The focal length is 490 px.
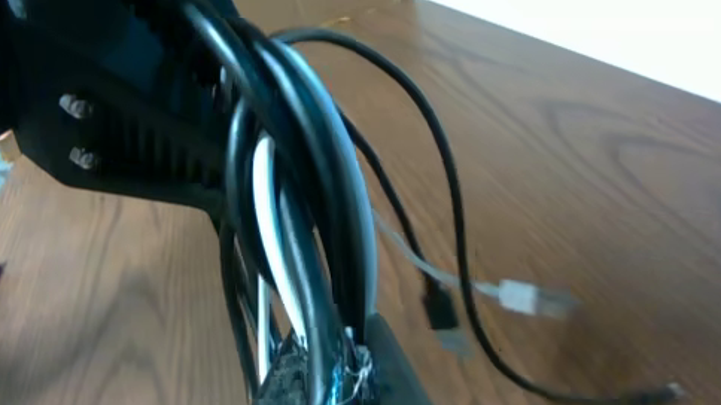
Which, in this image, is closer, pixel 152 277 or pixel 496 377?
pixel 496 377

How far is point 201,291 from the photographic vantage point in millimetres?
431

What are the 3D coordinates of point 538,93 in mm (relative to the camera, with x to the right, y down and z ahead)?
(196, -121, 544)

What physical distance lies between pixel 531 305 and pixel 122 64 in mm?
308

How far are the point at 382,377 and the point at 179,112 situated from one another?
7.3cm

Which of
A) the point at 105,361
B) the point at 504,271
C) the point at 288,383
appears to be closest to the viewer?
the point at 288,383

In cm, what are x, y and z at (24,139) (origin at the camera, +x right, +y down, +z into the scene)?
(-9.1, -1.7, 12.3)

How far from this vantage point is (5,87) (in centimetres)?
10.6

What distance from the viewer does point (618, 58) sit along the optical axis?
541mm

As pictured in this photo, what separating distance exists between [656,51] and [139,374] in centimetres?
56.3

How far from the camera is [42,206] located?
647mm

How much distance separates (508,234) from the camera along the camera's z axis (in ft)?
1.289

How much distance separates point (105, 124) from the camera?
0.382 ft

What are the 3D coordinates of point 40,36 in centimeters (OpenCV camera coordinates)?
(-6.5, -3.4, 9.3)

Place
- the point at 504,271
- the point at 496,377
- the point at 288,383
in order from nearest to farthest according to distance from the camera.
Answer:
the point at 288,383, the point at 496,377, the point at 504,271

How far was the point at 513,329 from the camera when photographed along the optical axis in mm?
328

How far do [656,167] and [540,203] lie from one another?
97 millimetres

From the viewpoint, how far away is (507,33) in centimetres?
68.2

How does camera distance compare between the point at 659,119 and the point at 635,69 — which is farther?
the point at 635,69

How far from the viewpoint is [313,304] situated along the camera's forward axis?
0.272 ft

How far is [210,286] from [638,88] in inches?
18.21

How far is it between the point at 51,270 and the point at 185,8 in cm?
52.7

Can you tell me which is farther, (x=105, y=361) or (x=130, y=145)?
(x=105, y=361)
